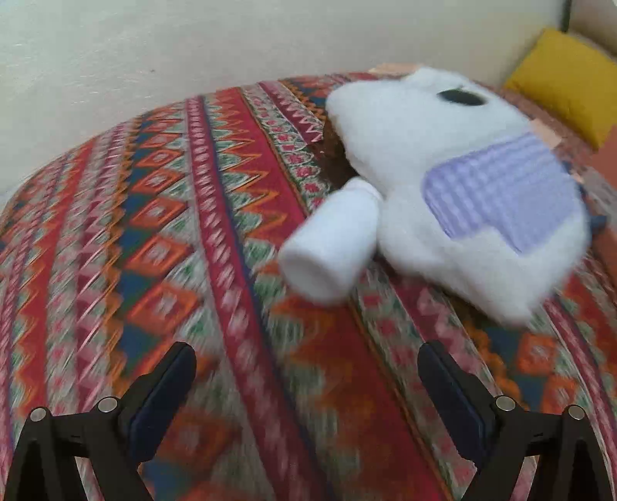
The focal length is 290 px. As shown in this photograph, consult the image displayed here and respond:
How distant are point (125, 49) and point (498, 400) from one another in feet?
1.688

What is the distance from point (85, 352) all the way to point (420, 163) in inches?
8.82

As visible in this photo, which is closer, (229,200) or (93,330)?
(93,330)

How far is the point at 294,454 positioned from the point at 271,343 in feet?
0.190

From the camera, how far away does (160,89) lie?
34.3cm

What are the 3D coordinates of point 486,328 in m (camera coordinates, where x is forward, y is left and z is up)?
(0.153, -0.108, -0.039)

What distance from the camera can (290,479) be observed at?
4.18 inches

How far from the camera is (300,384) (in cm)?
13.4

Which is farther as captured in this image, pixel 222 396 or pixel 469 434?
pixel 222 396

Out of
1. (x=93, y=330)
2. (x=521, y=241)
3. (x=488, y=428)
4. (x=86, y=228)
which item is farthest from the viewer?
(x=86, y=228)

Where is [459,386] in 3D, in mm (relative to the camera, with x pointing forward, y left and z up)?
(71, -42, -35)

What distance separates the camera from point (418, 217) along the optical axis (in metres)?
0.141

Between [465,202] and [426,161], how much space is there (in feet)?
0.098

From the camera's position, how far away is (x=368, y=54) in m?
0.422

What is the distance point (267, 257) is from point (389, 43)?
1.648ft

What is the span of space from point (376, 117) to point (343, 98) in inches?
1.42

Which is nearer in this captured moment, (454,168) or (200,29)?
(454,168)

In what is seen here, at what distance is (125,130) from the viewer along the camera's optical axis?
29.1cm

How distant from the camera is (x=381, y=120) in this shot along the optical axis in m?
0.152

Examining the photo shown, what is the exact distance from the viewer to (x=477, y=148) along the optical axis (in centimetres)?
12.8

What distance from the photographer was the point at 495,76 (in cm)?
53.4

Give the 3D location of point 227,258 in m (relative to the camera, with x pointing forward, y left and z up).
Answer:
(0.175, 0.052, 0.004)

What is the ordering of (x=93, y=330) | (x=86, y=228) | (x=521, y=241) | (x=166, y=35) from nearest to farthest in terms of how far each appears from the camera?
(x=521, y=241) → (x=93, y=330) → (x=86, y=228) → (x=166, y=35)
